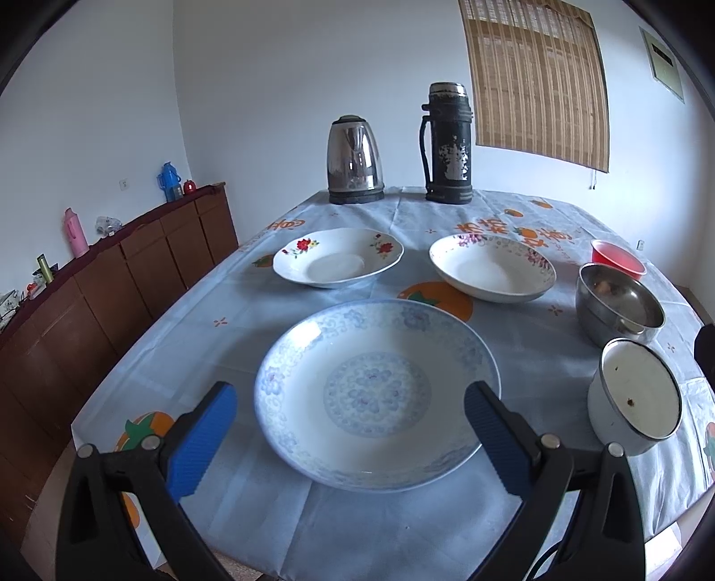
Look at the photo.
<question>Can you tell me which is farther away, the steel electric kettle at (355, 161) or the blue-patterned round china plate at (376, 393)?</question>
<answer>steel electric kettle</answer>
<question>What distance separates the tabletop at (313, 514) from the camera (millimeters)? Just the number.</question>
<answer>132</answer>
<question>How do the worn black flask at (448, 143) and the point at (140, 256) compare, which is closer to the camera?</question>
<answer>worn black flask at (448, 143)</answer>
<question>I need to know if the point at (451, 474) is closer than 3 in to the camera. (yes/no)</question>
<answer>No</answer>
